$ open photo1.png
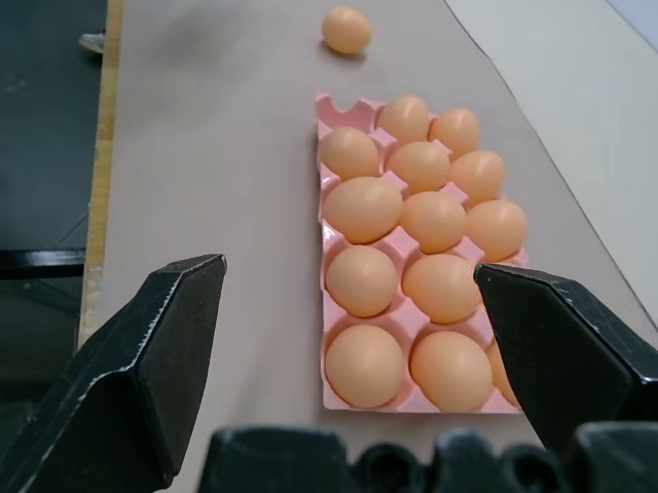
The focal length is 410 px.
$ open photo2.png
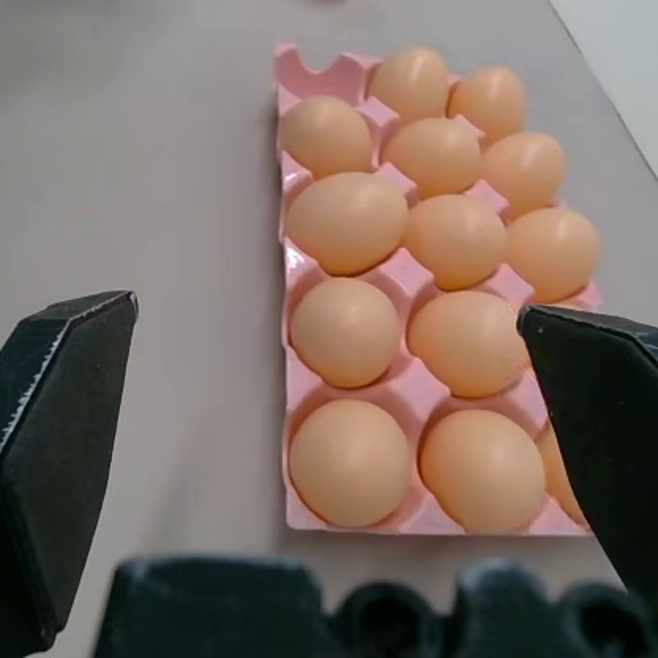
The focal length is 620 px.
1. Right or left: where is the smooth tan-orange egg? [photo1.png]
Right
